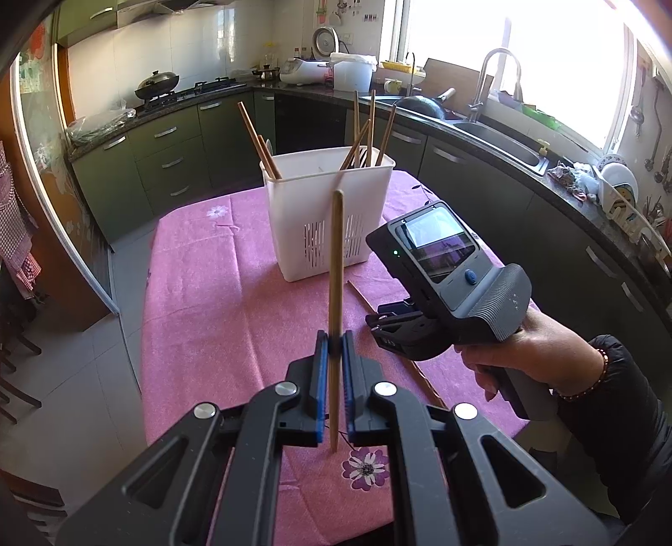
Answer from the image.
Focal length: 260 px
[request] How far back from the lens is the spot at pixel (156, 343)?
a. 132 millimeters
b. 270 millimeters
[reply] b.
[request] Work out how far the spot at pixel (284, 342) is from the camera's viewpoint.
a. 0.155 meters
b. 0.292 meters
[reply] b.
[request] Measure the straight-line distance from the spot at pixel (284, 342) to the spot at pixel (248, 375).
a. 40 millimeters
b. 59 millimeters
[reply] b.
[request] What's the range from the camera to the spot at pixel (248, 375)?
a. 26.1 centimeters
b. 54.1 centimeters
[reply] a.
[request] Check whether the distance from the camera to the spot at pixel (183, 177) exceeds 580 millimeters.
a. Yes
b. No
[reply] a.
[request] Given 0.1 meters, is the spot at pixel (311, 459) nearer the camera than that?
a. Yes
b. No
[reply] b.
